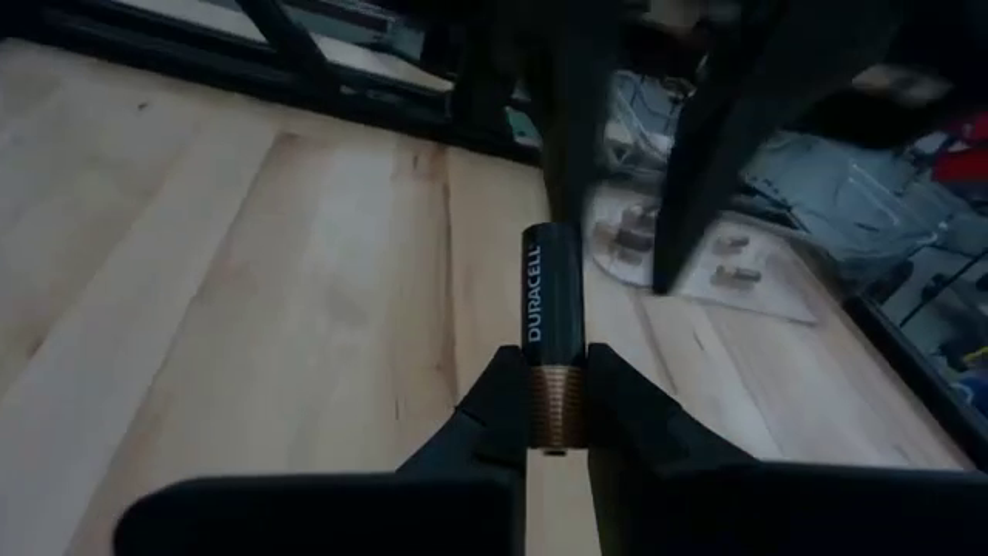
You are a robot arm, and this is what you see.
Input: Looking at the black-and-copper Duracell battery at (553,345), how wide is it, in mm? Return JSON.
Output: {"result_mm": 13}
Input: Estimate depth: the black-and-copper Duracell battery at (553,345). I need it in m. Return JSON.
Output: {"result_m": 0.103}
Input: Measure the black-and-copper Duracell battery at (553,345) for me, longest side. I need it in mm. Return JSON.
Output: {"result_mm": 49}
